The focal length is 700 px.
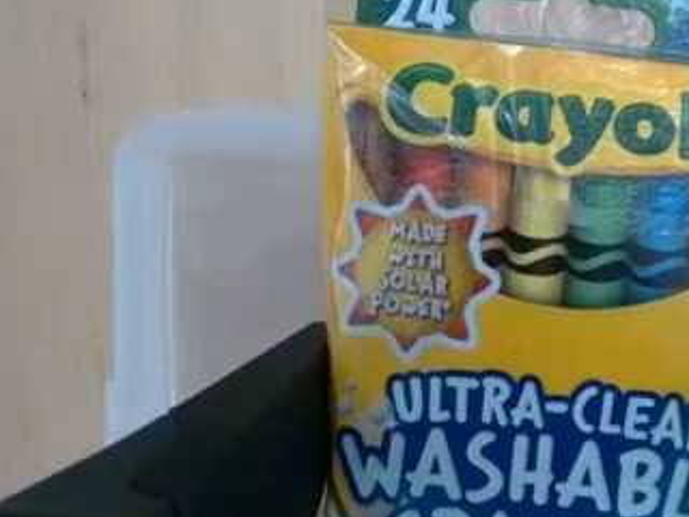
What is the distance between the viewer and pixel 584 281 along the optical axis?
0.083 meters

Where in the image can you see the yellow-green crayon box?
[554, 352]

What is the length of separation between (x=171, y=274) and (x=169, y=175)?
31 mm

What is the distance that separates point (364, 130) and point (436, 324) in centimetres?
2.6

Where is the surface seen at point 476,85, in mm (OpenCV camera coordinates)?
(17, -22, 87)

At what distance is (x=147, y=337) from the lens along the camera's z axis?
0.230 metres

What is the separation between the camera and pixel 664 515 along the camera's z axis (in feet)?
0.267

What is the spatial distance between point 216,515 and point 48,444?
7.06 inches

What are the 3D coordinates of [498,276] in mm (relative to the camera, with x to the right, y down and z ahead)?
(19, 2, 85)

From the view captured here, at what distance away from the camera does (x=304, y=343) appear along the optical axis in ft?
0.326

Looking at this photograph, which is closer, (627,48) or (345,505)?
(345,505)

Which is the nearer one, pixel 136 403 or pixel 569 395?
pixel 569 395

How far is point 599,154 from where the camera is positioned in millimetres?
83

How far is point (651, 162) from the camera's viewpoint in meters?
0.082

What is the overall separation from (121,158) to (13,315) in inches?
2.23

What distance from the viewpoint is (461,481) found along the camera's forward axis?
0.086m

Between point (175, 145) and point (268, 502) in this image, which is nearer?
point (268, 502)

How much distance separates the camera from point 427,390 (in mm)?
87
